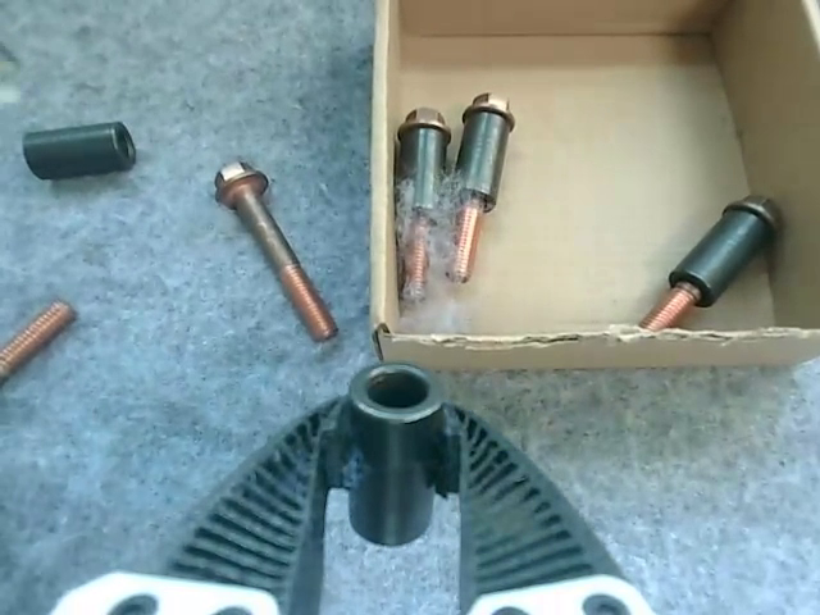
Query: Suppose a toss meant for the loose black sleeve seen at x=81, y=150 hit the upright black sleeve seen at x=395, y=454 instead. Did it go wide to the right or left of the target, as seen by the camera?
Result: right
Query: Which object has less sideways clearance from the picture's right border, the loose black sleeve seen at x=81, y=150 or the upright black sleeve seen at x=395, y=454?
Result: the upright black sleeve
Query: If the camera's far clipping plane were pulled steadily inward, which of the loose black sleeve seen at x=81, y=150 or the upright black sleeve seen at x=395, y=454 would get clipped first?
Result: the loose black sleeve
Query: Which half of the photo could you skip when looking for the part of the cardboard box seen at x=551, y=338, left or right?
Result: left
